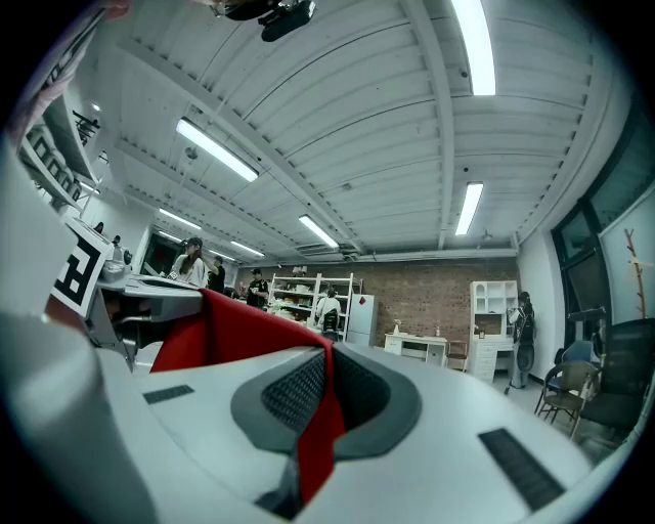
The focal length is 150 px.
the surface at (466,230) observed depth:
2.07 metres
3D dist the surface at (326,284) to the surface at (236,189):
3.47 metres
camera range to the surface at (455,267):
3.04 metres
viewer distance to the surface at (465,199):
1.53 metres
depth reading for the surface at (236,189):
2.65 metres
